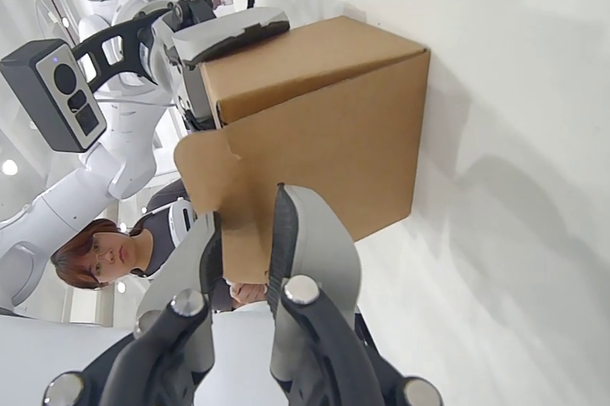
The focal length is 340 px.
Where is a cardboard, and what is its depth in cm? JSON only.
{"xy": [320, 107], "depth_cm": 11.8}
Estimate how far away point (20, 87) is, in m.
0.191
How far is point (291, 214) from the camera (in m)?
0.101
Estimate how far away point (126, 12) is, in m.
0.265
